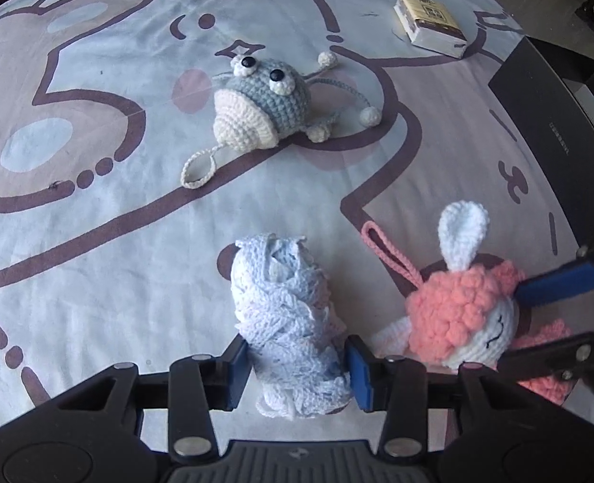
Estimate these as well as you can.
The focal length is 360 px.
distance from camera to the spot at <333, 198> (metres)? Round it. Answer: 0.20 m
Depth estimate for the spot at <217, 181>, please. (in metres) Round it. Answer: 0.20 m
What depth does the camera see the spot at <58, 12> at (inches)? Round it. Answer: 10 in
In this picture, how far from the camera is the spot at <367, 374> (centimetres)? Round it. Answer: 11 cm
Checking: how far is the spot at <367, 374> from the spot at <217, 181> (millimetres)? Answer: 137 mm
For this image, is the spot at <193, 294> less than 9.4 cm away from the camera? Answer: No
